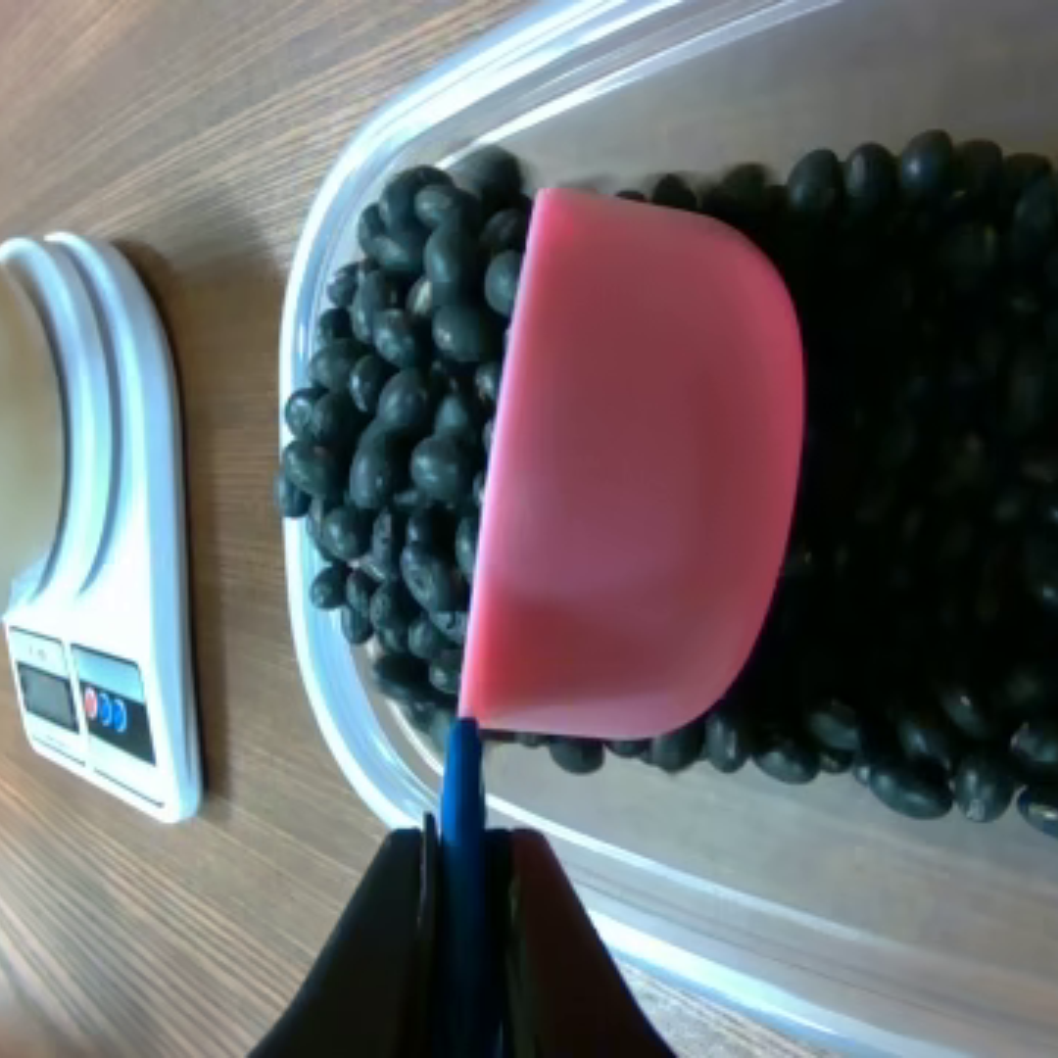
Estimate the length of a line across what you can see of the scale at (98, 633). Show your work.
Physical size ≈ 21.4 cm
Edges: (74, 235), (108, 789)
Size in the image = sqrt((108 - 74)^2 + (789 - 235)^2) = 555 px
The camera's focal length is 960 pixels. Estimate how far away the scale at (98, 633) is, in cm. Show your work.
Distance = focal length * physical size / size in the image = 960 * 21.4 / 555 = 37.0 cm
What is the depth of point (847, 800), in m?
0.173
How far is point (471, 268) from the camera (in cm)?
12.3
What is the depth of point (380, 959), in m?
0.066
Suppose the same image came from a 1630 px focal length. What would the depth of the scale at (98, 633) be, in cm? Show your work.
Distance = focal length * physical size / size in the image = 1630 * 21.4 / 555 = 62.9 cm
